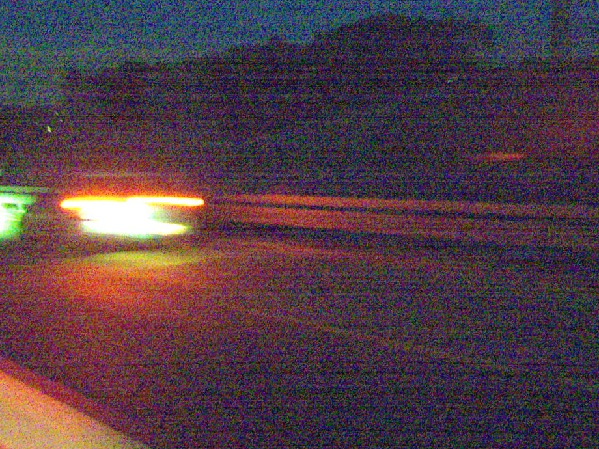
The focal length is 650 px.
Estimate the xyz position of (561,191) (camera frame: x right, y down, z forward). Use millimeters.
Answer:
(26416, -3138, 63816)

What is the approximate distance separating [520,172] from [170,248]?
2608 inches

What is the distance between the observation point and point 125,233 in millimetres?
9656

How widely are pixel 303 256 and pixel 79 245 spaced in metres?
3.61

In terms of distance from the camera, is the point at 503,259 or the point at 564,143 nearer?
the point at 503,259

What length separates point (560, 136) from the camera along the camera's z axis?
244 feet

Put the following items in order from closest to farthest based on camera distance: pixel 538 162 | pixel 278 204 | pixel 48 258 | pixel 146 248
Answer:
pixel 146 248
pixel 48 258
pixel 278 204
pixel 538 162

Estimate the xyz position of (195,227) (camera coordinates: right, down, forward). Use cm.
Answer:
(-150, 3, 962)

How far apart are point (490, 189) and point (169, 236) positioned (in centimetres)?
6517

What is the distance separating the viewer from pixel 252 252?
38.0 feet

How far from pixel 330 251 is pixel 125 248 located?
323cm

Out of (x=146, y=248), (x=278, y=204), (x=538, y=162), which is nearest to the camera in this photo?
(x=146, y=248)

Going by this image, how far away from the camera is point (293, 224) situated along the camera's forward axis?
462 inches

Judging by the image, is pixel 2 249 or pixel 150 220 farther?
pixel 2 249

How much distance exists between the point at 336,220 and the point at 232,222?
1.92 metres

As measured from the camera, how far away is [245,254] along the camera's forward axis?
1131cm

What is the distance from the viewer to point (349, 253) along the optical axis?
1055 centimetres

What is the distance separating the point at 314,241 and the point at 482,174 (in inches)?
2556

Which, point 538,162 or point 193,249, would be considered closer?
point 193,249

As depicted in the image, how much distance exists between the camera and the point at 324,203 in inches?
452

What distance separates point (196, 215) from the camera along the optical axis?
379 inches

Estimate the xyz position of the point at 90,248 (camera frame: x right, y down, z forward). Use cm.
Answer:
(-334, 36, 1083)

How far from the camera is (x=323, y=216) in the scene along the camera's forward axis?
36.6 ft
